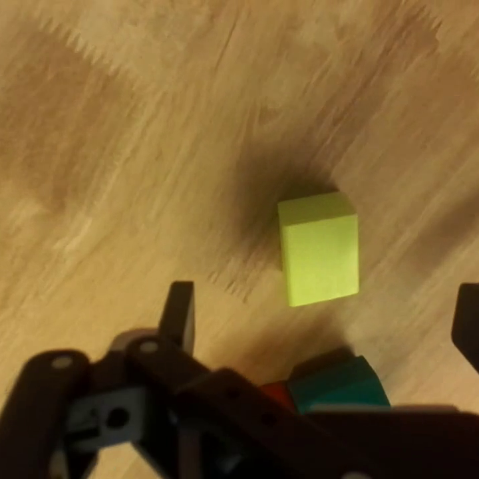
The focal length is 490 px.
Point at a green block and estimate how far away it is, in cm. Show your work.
Pixel: (317, 217)
Edge pixels: (316, 195), (325, 300)
Size in pixels = sqrt((325 - 316)^2 + (300 - 195)^2) = 105 px
Real size: about 4.2 cm
Distance = focal length * real size / size in pixels = 490 * 4.2 / 105 = 19.6 cm
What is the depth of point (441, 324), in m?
0.242
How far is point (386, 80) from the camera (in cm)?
19.1
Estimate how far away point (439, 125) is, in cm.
20.2
